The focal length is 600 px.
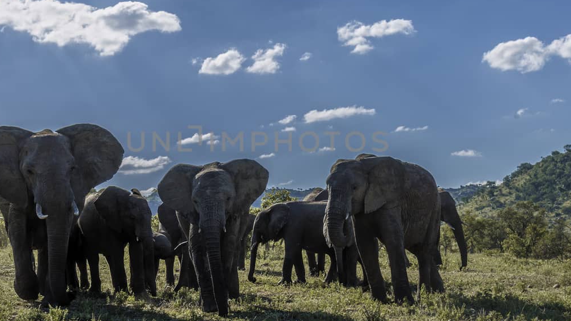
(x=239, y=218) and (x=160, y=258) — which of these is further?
(x=160, y=258)

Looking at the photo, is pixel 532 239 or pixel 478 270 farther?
pixel 532 239

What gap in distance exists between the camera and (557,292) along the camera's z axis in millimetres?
17383

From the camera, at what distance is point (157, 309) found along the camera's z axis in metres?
12.7

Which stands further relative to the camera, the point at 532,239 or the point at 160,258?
the point at 532,239

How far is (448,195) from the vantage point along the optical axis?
74.0 ft

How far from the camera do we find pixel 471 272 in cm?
2388

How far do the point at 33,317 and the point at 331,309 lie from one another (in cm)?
611

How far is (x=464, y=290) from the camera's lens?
18.2 meters

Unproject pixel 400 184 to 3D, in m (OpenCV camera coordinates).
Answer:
(2.77, 0.59, 14.65)

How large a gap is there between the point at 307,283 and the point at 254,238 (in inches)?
130

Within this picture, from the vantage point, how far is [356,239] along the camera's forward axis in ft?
49.3

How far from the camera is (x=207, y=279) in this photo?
41.8 ft

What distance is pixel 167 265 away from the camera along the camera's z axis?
2076 centimetres

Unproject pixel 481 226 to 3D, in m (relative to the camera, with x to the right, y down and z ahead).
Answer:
(15.48, 5.20, 48.57)

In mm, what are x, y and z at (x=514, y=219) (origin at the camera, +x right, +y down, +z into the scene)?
(17770, 4567, 47722)

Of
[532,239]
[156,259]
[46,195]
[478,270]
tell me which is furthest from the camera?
[532,239]

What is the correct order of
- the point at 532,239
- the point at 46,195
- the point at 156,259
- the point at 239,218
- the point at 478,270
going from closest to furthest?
1. the point at 46,195
2. the point at 239,218
3. the point at 156,259
4. the point at 478,270
5. the point at 532,239

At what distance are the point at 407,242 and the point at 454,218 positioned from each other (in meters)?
6.24

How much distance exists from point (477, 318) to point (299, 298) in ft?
16.3

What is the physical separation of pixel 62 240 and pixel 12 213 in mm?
1840

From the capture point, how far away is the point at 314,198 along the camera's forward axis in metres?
24.4

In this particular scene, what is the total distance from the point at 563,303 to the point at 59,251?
461 inches
